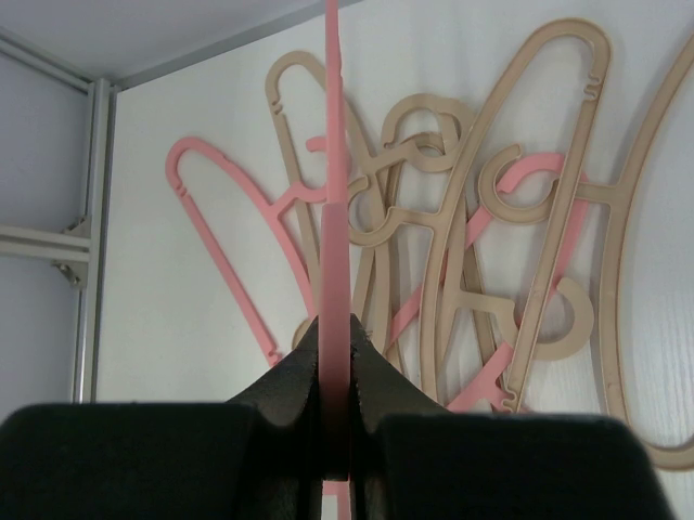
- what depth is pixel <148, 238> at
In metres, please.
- Approximately 0.643m
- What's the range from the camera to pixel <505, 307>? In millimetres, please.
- Approximately 385mm
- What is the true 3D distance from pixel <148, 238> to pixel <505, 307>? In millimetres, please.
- Approximately 522mm
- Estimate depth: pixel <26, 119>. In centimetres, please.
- Approximately 65.8cm
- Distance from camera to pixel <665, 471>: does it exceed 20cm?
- Yes
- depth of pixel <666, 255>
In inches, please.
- Approximately 13.9in
